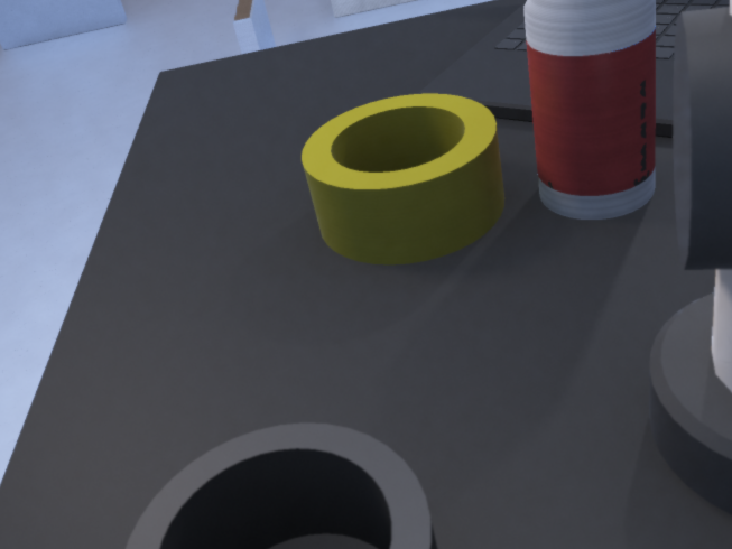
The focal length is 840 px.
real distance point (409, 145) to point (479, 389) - 197 mm
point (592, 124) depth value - 421 mm
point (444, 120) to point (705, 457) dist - 264 mm
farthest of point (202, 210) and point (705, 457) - Point (202, 210)
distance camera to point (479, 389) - 369 mm
